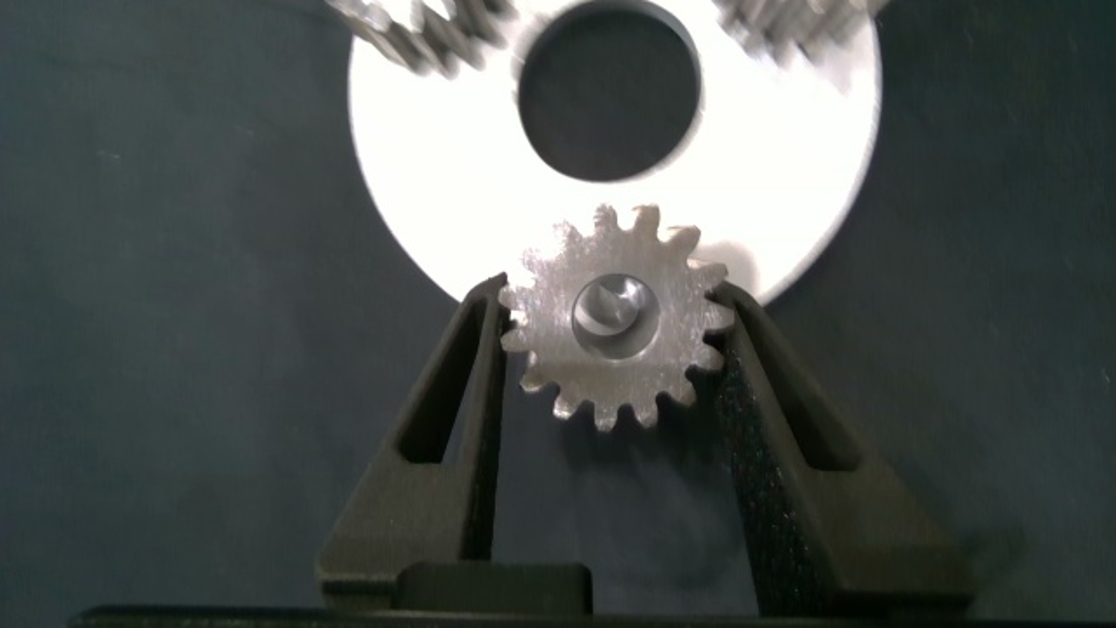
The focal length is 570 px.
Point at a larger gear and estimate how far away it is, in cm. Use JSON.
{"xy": [618, 356], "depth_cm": 10.4}
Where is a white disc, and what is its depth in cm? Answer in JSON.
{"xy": [757, 180], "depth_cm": 15.0}
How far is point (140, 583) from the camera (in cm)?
17.1
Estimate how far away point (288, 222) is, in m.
0.162
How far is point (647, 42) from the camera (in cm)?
15.2
